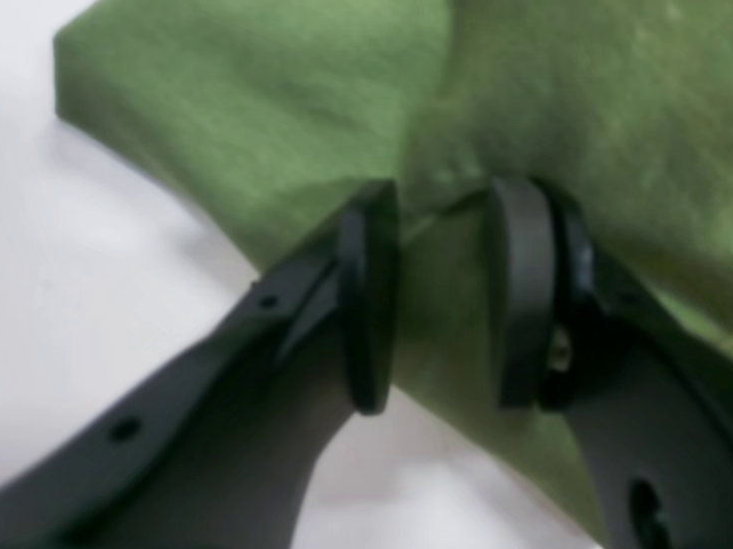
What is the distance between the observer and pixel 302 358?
0.275ft

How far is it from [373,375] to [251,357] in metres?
0.029

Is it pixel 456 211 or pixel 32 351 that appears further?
pixel 32 351

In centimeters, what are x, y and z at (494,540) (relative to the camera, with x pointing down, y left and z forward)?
(7.9, -3.9, 16.2)

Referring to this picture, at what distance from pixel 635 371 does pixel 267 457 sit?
52 millimetres

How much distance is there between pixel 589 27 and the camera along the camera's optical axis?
0.340 ft

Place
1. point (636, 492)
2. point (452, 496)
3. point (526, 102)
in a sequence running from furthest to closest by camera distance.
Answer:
point (452, 496)
point (526, 102)
point (636, 492)

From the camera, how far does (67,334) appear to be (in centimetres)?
16.9

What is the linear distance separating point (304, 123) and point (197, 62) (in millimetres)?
30

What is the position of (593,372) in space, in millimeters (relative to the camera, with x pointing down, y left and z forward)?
(16, -36, 83)

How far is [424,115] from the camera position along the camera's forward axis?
0.120 meters

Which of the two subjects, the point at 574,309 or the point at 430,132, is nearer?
the point at 574,309

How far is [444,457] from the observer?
0.156 meters

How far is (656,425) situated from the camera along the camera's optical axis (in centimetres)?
6.7

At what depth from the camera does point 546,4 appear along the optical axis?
0.345 feet

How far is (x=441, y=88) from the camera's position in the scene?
118mm

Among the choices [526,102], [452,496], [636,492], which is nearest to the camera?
[636,492]

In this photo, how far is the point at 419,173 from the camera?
0.122 m

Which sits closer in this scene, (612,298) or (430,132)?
(612,298)

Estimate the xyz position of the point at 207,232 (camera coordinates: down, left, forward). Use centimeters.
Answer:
(-1.1, 4.0, 15.0)

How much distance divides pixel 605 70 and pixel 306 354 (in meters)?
0.082

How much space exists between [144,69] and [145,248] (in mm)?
47

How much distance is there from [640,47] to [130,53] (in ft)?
0.371
